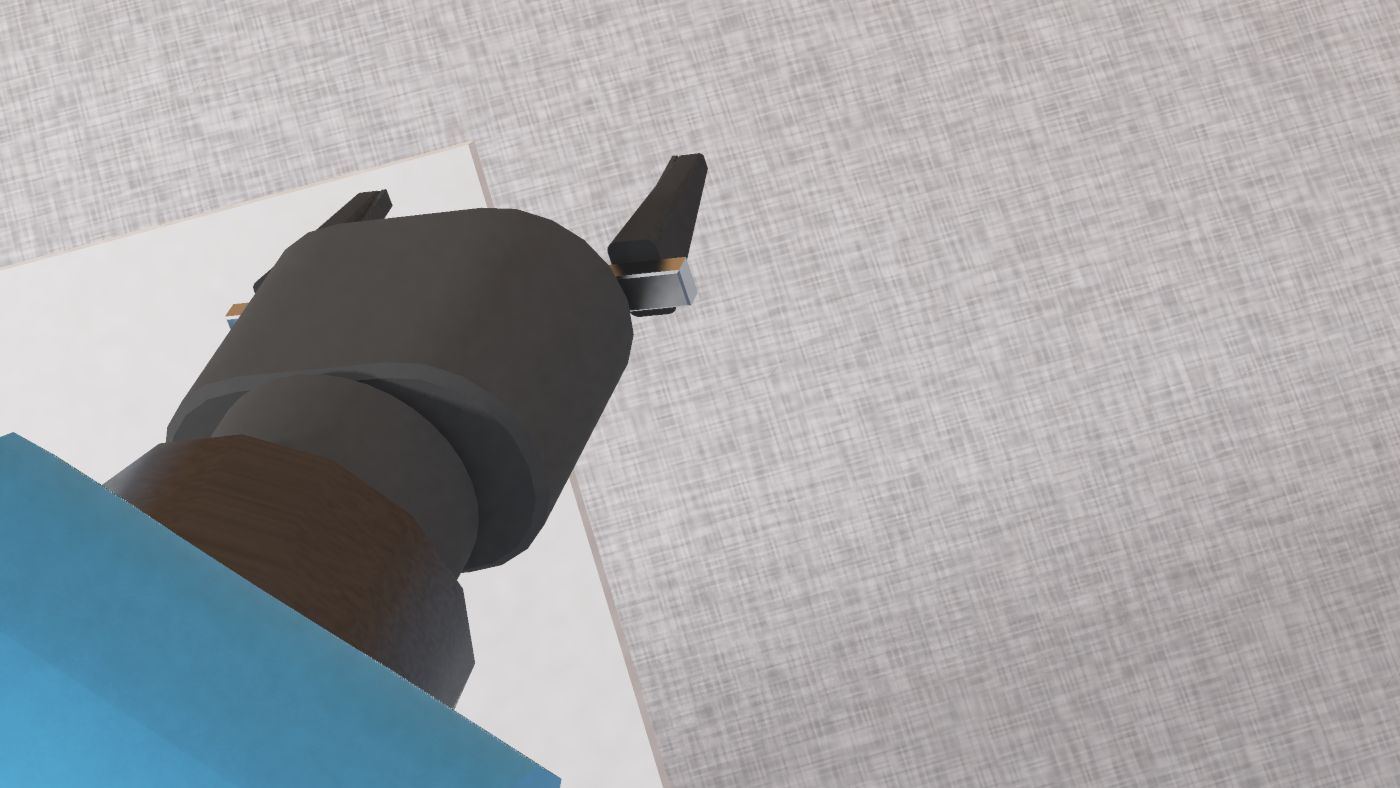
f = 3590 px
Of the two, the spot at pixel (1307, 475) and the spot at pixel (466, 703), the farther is the spot at pixel (1307, 475).
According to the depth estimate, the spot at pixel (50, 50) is 5.8 feet from the camera.
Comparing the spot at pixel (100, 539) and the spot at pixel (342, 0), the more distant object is the spot at pixel (342, 0).
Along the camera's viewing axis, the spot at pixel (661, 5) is 5.9 feet out.
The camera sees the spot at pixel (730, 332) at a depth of 5.6 feet.
